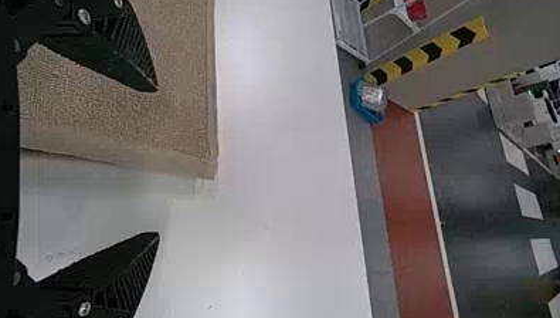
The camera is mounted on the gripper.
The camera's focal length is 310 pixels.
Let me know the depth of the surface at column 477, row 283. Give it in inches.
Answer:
About 115.7 inches
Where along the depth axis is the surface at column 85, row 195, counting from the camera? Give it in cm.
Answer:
About 21.3 centimeters
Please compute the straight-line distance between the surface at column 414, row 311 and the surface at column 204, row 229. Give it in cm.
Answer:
About 220.8 centimeters
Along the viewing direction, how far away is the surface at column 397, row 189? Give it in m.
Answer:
About 2.291 meters
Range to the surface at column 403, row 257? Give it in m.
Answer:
About 2.099 meters
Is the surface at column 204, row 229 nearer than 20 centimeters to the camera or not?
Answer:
No
